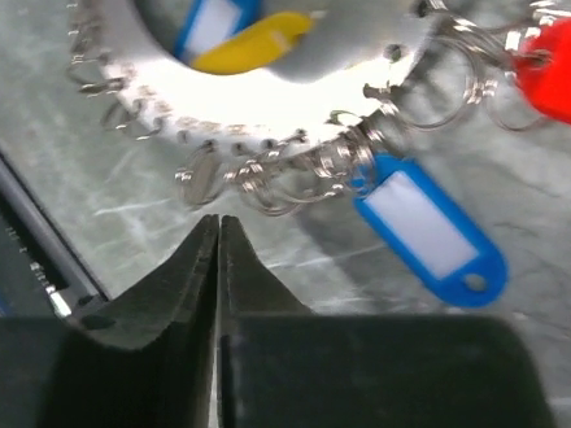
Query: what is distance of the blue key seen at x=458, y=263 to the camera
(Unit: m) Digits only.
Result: 0.135
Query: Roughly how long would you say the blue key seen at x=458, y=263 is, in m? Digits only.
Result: 0.043
